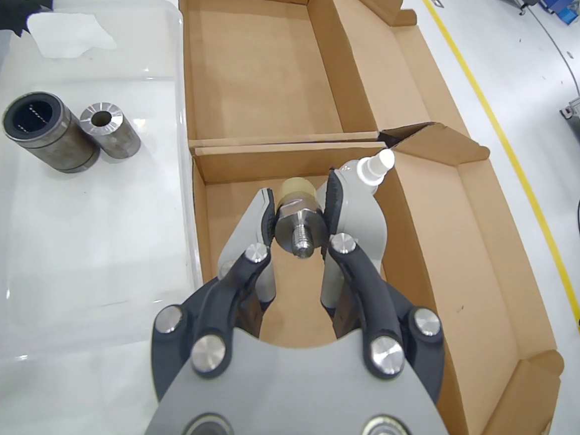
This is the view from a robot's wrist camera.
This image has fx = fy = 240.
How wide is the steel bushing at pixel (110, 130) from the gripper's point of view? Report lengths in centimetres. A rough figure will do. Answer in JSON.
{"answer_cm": 4}
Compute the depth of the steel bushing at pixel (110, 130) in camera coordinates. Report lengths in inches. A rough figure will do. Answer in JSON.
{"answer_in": 9}
